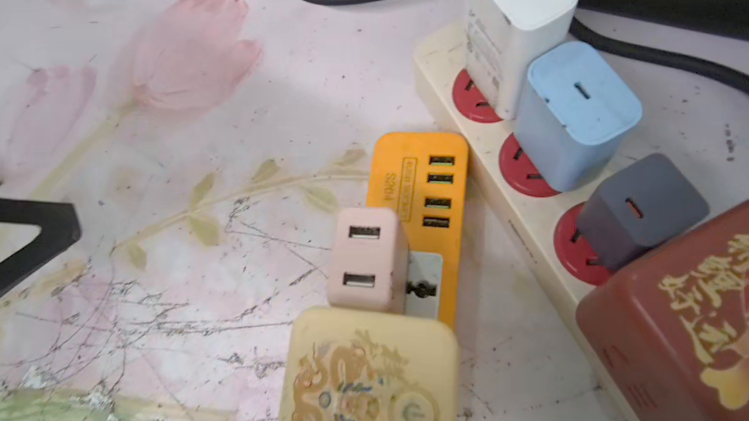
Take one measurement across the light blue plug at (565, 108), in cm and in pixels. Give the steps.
True span ~ 4.6 cm
Endpoints: (528, 67), (609, 158)
Apparent span = sqrt((609 - 528)**2 + (158 - 67)**2) = 122 px
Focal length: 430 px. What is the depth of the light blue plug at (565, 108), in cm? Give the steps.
Distance from the camera = focal length * true span / apparent span = 430 * 4.6 / 122 = 16.2 cm
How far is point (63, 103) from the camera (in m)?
0.35
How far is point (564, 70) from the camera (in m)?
0.17
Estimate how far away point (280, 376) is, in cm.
23.8
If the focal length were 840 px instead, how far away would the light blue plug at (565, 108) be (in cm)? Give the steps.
Distance from the camera = focal length * true span / apparent span = 840 * 4.6 / 122 = 31.7 cm
